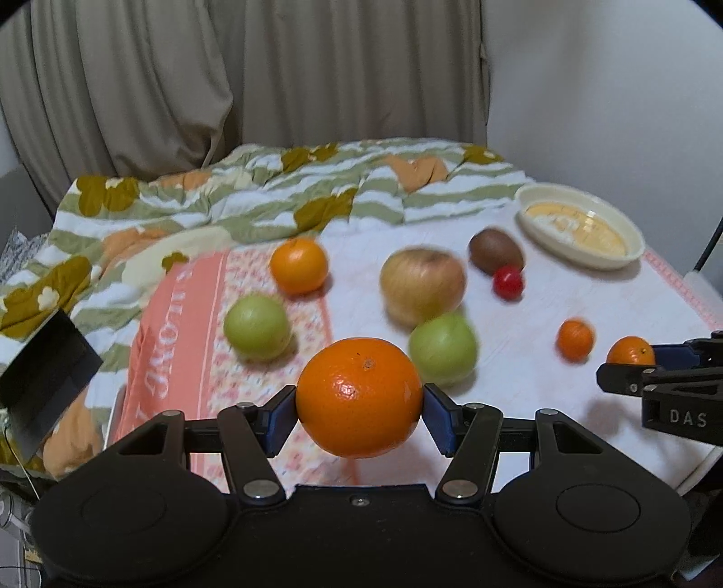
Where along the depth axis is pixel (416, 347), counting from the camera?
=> 23.4 centimeters
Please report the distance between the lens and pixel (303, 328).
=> 30.0 centimeters
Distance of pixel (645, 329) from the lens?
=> 27.0 centimeters
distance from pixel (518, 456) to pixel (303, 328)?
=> 20.6 centimeters
